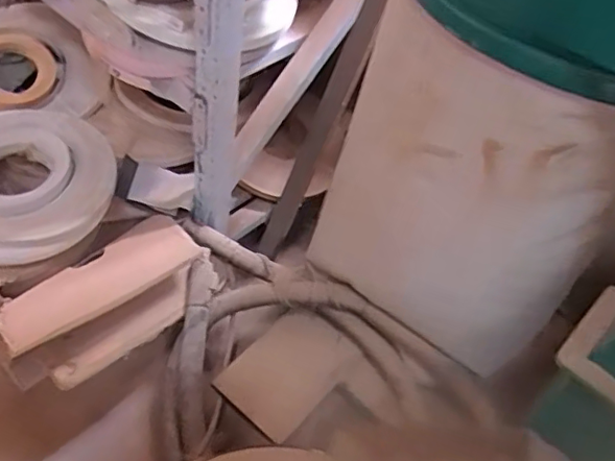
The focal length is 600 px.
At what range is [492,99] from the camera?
0.70 metres

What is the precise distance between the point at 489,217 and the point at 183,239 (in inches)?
22.14

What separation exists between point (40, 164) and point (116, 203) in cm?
16.1

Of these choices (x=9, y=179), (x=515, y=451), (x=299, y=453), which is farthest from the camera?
(x=9, y=179)

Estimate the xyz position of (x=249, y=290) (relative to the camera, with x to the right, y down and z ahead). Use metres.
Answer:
(-0.118, 0.120, 1.206)

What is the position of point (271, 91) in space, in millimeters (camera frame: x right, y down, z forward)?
(-68, -265, 1138)

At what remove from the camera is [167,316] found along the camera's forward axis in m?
1.14

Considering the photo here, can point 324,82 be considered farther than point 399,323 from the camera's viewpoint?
Yes

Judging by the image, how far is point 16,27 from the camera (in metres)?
1.27

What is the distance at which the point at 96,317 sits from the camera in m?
1.06

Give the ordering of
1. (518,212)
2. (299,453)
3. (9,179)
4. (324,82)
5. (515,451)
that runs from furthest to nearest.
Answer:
(324,82)
(9,179)
(515,451)
(518,212)
(299,453)

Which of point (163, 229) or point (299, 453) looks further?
point (163, 229)

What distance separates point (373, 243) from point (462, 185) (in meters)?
0.21

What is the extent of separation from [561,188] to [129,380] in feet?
2.90

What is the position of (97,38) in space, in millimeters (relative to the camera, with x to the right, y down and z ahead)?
(-370, -340, 1027)

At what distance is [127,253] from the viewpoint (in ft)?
3.58

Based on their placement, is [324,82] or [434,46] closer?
[434,46]

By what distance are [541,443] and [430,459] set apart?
7.37 inches

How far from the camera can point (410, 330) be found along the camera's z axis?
43.08 inches

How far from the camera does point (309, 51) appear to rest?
1131 mm

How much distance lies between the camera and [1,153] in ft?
3.43

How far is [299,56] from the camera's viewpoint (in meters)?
1.14

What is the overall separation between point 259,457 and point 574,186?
19.39 inches
